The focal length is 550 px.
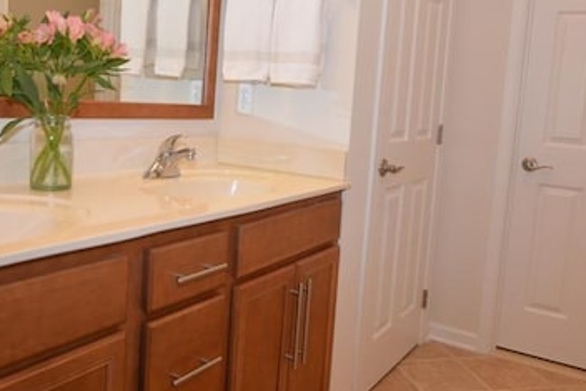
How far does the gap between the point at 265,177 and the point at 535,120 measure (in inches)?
57.0

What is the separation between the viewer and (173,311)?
1226mm

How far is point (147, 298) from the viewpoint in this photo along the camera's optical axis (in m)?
1.15

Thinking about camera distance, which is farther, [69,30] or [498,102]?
[498,102]

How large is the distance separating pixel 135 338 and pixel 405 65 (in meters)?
1.47

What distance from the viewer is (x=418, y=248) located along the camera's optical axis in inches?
102

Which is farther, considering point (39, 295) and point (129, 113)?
point (129, 113)

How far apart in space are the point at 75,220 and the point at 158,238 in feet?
0.55

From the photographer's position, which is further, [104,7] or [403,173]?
[403,173]

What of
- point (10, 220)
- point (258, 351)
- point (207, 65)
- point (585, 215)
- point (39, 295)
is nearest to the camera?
point (39, 295)

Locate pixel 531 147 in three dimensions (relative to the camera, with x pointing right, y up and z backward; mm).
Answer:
(1114, 230, -2592)

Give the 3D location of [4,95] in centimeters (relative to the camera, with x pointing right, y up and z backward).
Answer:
(-68, 24, -128)

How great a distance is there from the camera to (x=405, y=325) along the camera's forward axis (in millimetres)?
2600

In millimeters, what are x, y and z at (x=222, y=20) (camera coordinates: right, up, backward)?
(-263, 651, -1998)

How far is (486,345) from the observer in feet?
9.07

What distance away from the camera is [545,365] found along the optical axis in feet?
8.81

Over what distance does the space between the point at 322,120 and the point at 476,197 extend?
1.18m

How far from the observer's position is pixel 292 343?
1.66m

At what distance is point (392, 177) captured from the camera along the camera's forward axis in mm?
2156

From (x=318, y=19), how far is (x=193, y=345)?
1029 millimetres

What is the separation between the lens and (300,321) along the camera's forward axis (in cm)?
168

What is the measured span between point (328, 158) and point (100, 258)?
0.97 m

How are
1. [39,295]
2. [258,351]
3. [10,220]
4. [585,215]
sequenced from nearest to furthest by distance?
[39,295]
[10,220]
[258,351]
[585,215]
